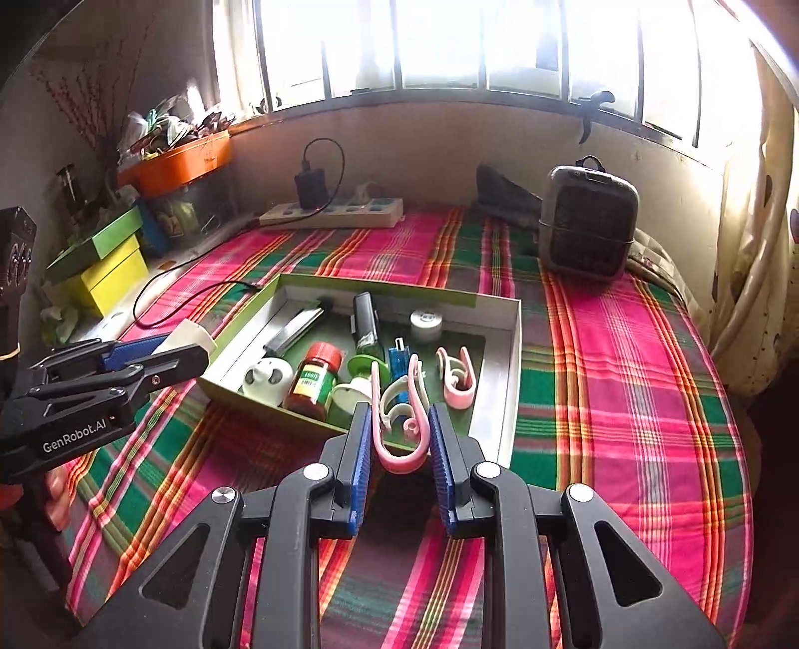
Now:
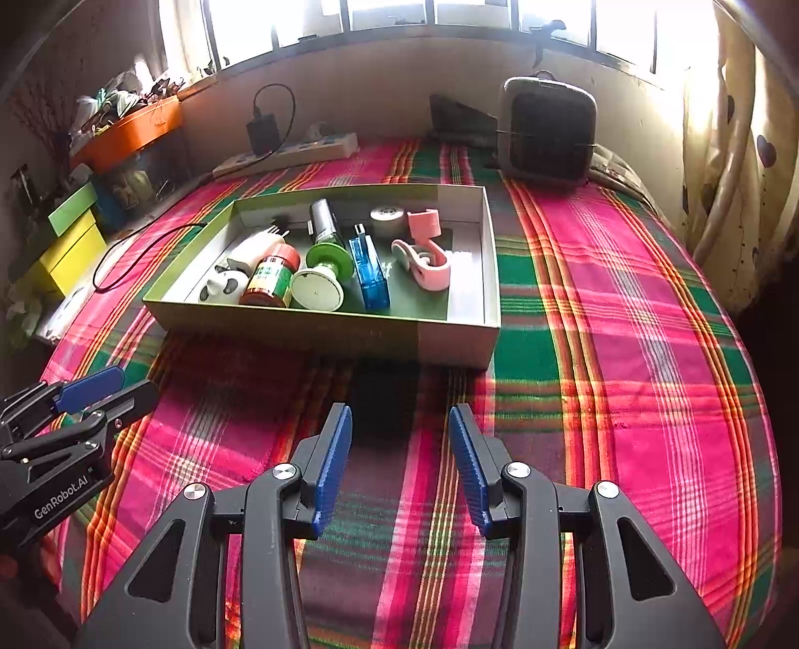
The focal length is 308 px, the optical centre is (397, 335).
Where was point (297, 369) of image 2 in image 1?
hidden
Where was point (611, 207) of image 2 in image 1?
[641, 304]
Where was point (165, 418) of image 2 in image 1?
[207, 483]
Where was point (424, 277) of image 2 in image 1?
[451, 399]
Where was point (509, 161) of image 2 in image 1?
[549, 254]
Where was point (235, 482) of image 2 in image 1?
hidden
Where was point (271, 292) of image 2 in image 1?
[314, 400]
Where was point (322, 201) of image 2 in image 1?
[366, 295]
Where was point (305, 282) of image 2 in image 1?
[346, 396]
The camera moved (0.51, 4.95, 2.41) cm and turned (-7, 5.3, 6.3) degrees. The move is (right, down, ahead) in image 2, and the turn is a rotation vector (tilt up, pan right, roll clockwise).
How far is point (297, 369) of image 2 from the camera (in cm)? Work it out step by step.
In image 1: hidden, so can't triangulate
Depth by eye ≈ 16.7 cm
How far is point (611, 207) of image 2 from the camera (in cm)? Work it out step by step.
In image 1: (641, 304)
Lens distortion: too large to triangulate
Depth by eye ≈ 28.0 cm
